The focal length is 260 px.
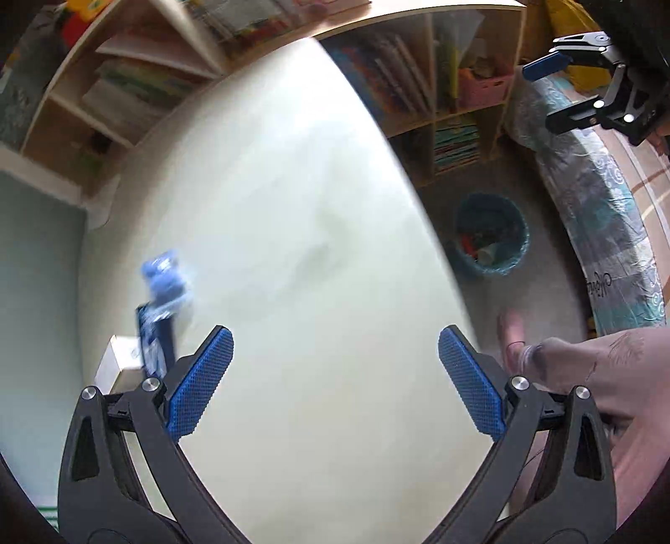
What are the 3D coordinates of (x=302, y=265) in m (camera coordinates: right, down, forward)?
(-0.027, 0.002, 0.207)

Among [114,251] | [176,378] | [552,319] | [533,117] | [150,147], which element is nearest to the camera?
[176,378]

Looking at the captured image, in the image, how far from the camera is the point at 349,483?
0.497ft

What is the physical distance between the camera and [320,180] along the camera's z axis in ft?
0.726

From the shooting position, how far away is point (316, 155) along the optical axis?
23.0cm

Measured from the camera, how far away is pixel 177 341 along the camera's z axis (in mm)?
228

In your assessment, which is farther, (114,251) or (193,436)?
(114,251)

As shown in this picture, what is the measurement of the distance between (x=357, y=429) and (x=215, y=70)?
0.536 m

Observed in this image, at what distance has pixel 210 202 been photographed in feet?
0.843

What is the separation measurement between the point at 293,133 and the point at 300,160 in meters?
0.041

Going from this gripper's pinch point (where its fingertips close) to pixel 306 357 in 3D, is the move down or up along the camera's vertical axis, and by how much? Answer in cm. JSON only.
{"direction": "down", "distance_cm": 3.9}

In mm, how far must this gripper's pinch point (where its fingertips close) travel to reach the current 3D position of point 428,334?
77

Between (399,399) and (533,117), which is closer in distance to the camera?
(399,399)

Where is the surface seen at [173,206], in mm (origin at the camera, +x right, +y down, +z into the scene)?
(-207, -70, 278)

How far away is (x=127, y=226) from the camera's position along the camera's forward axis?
312 mm

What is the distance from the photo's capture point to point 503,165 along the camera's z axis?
885 mm

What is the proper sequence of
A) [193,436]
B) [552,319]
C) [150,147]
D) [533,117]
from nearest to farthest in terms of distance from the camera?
[193,436], [150,147], [533,117], [552,319]

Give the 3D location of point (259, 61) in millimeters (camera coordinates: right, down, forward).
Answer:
(-124, -328, 316)

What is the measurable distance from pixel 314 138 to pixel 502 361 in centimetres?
91.2

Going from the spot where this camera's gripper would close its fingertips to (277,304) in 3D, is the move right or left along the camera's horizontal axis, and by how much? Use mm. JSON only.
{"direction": "left", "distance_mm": 47}

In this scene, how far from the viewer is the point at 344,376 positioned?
0.177m

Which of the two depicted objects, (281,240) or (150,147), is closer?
(281,240)

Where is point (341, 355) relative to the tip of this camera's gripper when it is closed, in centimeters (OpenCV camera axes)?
(0.4, 3.3, 5.1)

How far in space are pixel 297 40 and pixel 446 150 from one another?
0.664m

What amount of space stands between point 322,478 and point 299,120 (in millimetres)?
345

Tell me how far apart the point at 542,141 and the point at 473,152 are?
0.971 ft

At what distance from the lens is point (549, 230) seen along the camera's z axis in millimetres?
772
